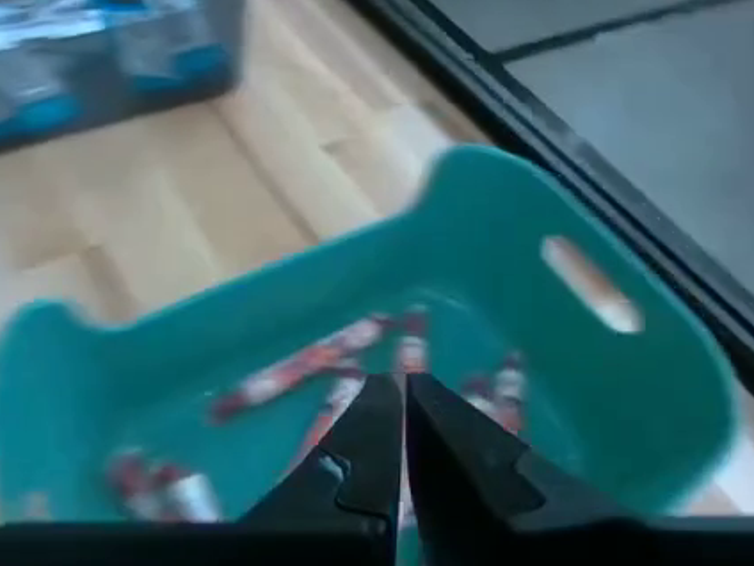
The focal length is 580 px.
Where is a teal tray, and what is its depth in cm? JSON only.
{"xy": [95, 388], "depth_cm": 19.8}
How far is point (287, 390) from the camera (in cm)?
23.7
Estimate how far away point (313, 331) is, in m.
0.252
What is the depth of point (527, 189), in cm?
22.7
